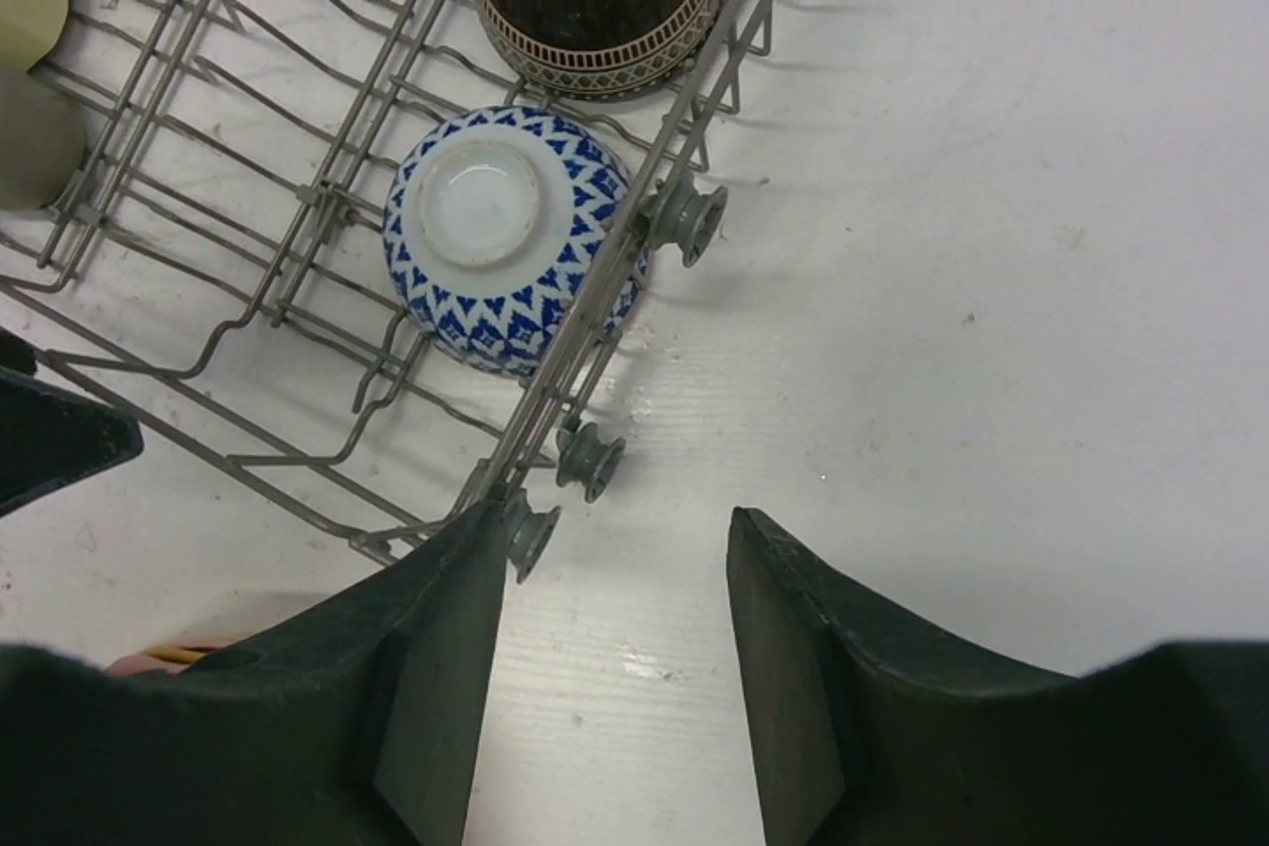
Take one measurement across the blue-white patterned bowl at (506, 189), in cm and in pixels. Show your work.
Actual size: about 10.1 cm
Edges: (435, 337), (547, 112)
Apparent size = sqrt((547 - 435)^2 + (337 - 112)^2) = 251 px
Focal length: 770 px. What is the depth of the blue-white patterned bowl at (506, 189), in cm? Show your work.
Depth = focal length * actual size / apparent size = 770 * 10.1 / 251 = 31.0 cm
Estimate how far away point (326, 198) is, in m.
0.362
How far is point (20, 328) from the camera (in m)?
0.385
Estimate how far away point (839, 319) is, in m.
0.329
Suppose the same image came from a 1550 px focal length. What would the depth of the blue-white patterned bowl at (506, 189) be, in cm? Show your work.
Depth = focal length * actual size / apparent size = 1550 * 10.1 / 251 = 62.4 cm
